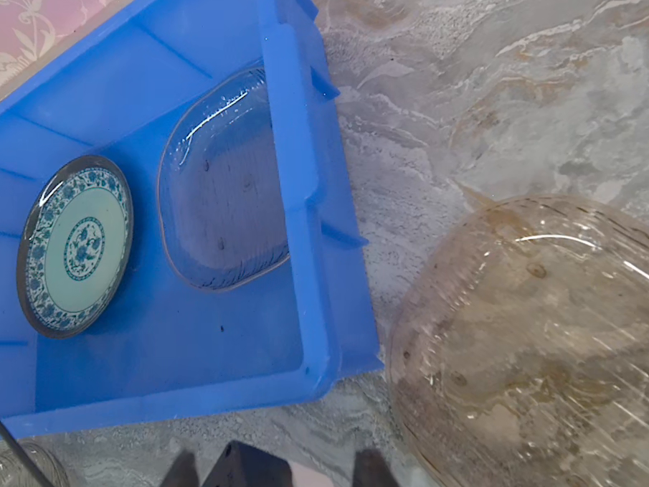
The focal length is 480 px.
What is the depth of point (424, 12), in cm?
31.0
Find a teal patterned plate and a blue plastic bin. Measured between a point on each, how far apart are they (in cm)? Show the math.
Teal patterned plate: at (76, 236), depth ≈ 44.2 cm
Blue plastic bin: at (181, 352), depth ≈ 35.4 cm
Offset in the image plane ≈ 13.5 cm
Depth offset = 44.2 − 35.4 = 8.8 cm
Distance = √(offset in the image plane² + depth offset²) = √(13.5² + 8.8²) = 16.1 cm
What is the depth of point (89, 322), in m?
0.387
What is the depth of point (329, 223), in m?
0.241
